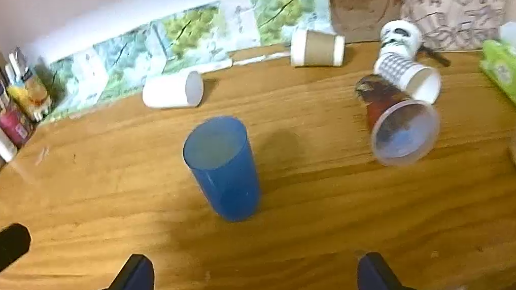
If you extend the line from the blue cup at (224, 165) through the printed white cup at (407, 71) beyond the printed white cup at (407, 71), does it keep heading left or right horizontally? Right
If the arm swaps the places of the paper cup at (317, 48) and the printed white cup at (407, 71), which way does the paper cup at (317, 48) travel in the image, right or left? Right
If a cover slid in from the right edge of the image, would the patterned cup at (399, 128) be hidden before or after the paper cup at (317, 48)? Before
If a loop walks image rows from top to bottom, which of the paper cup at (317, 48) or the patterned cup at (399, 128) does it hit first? The paper cup
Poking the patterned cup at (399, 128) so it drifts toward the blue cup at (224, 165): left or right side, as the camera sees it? Right
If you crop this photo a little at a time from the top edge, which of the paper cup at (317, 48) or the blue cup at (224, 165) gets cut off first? The paper cup
